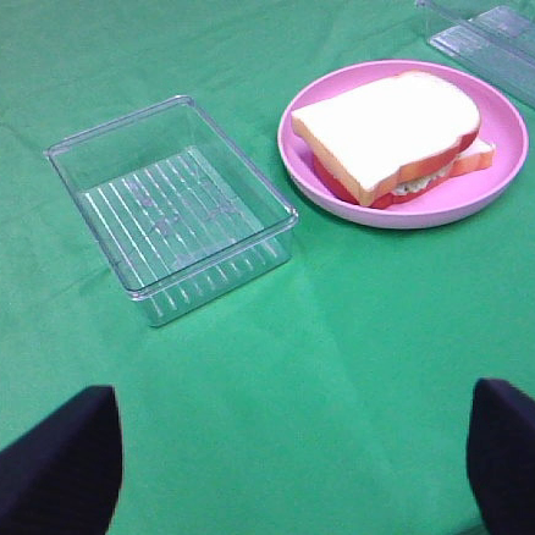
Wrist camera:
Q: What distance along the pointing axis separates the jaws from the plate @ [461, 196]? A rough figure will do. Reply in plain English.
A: Roughly 384 mm.
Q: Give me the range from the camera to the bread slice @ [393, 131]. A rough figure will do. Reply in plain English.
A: Estimated at 489 mm.
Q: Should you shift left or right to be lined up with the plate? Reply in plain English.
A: Right, as far as I can tell.
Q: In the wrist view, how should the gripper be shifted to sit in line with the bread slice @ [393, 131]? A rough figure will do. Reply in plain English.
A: The offset is 88 mm to the right and 1 mm up.
